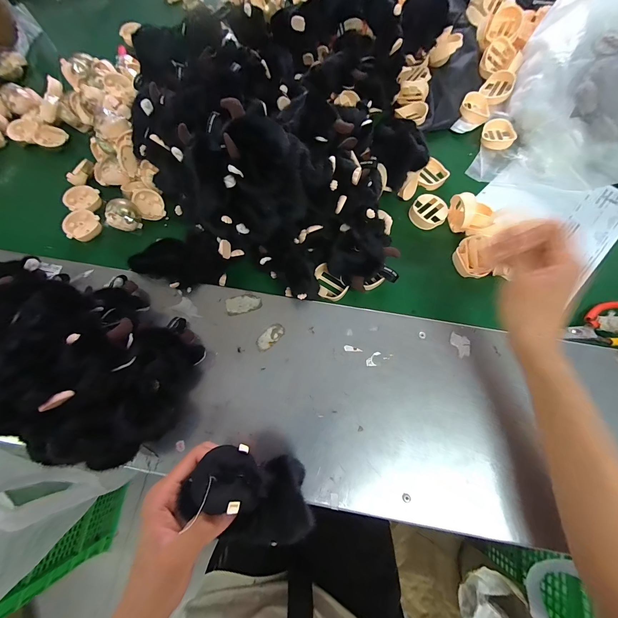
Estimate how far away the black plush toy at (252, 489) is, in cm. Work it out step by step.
Edge pixels: (176, 512), (311, 512)
True size ≈ 12.3 cm
Size in the image = 311 − 176 = 135 px
Focal length ≈ 290 px
Distance from the camera = focal length × true size ÷ size in the image = 290 × 12.3 ÷ 135 = 26.4 cm
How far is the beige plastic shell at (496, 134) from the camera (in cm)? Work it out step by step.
Edge pixels: (480, 136), (517, 136)
True size ≈ 6.8 cm
Size in the image = 517 − 480 = 37 px
Distance from the camera = focal length × true size ÷ size in the image = 290 × 6.8 ÷ 37 = 53.3 cm
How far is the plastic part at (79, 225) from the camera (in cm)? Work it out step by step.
Edge pixels: (61, 225), (102, 225)
True size ≈ 6.6 cm
Size in the image = 102 − 61 = 41 px
Distance from the camera = focal length × true size ÷ size in the image = 290 × 6.6 ÷ 41 = 46.7 cm
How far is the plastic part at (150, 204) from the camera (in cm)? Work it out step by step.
Edge pixels: (131, 201), (164, 201)
True size ≈ 5.3 cm
Size in the image = 164 − 131 = 33 px
Distance from the camera = focal length × true size ÷ size in the image = 290 × 5.3 ÷ 33 = 46.6 cm
